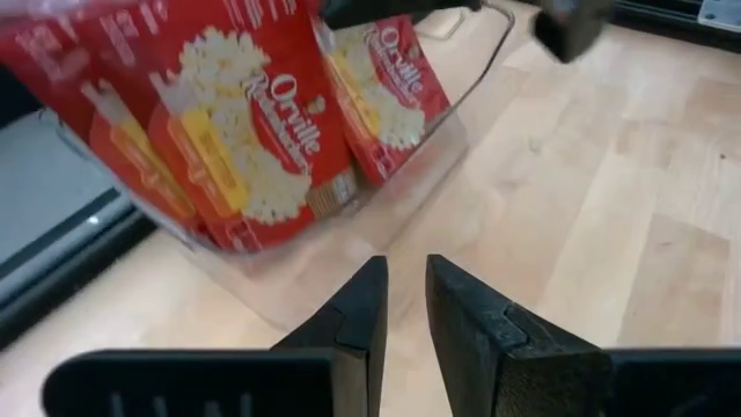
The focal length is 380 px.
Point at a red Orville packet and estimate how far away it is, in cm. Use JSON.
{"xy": [217, 59], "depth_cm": 19.0}
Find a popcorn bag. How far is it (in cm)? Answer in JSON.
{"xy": [58, 67], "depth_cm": 16.0}
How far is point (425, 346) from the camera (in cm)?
21.9
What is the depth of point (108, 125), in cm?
18.0
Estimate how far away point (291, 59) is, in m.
0.22
